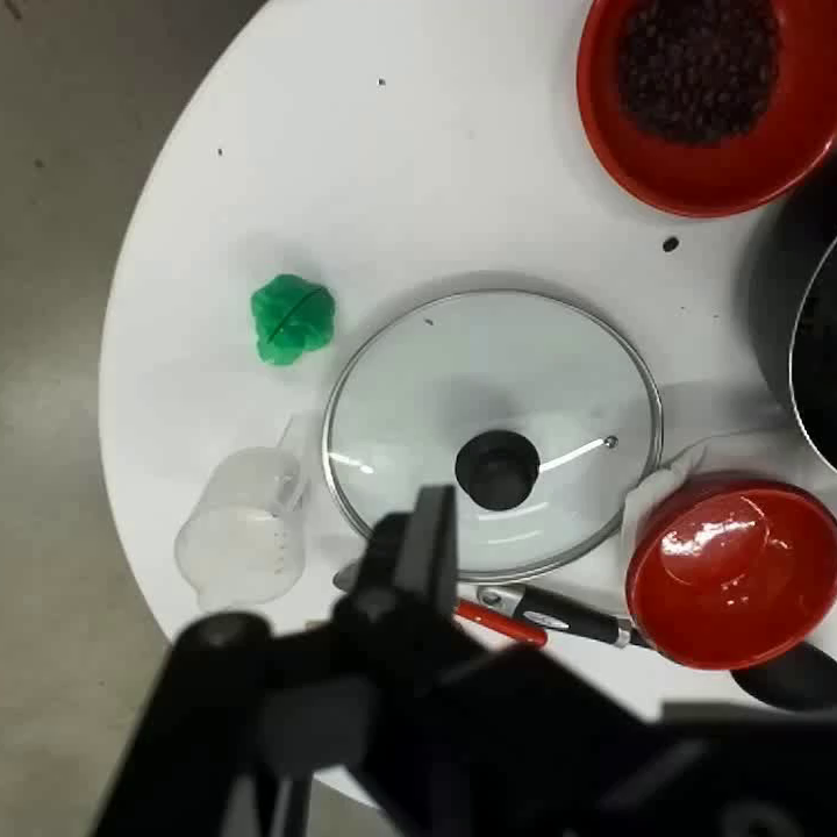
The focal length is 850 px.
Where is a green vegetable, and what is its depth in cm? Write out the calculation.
Position in the image: (292, 321)
Opposite edges: (288, 275), (300, 357)
Span in the image = sqrt((300 - 288)^2 + (357 - 275)^2) = 83 px
True span: about 5.3 cm
Distance from the camera = focal length * true span / span in the image = 850 * 5.3 / 83 = 54.3 cm
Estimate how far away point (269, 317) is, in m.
0.514
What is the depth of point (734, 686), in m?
0.785
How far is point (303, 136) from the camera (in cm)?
50.7
